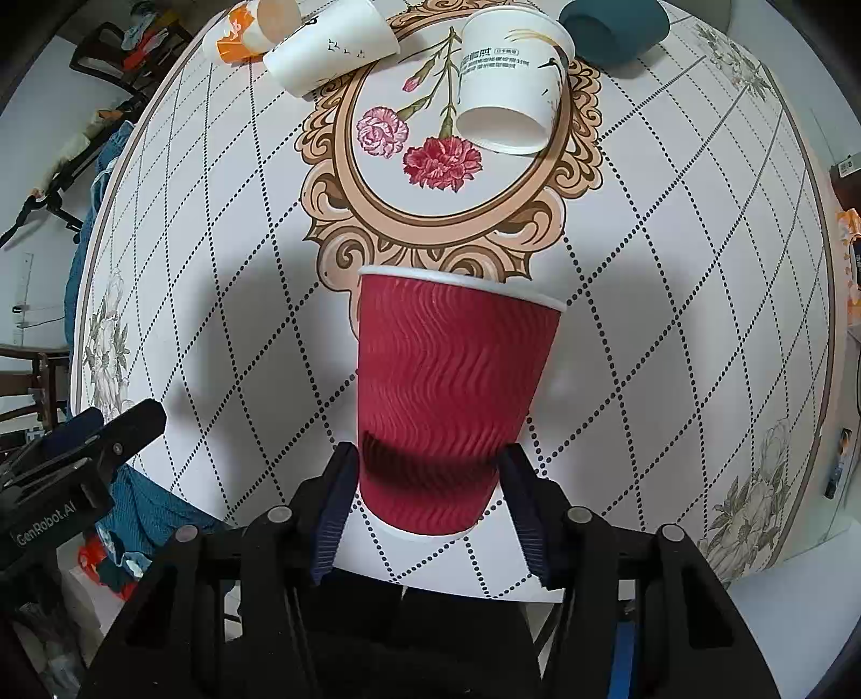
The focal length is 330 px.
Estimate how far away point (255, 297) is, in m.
0.202
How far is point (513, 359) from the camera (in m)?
0.101
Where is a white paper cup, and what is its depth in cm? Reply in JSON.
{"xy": [512, 91], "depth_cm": 12.1}
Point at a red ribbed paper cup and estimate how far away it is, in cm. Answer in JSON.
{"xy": [446, 398], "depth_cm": 10.2}
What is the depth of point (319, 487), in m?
0.088
